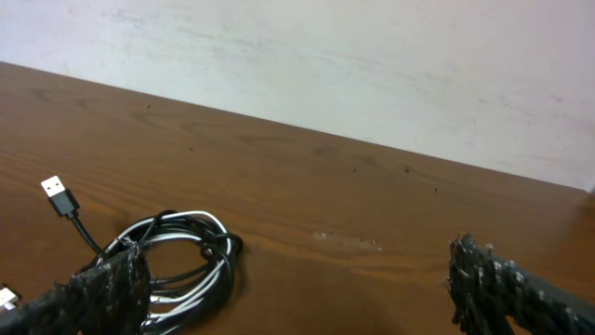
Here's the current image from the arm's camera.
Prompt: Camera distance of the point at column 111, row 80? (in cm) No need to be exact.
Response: 64 cm.

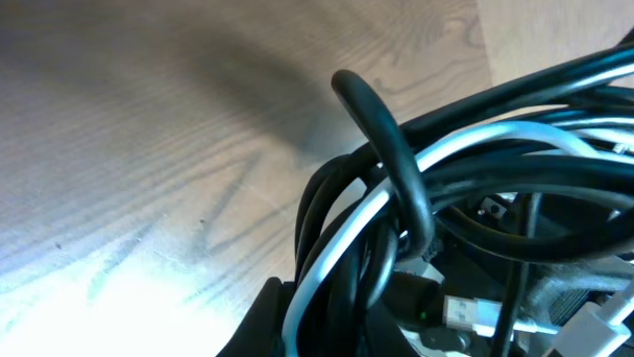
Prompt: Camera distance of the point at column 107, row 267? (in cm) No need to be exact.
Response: 24 cm.

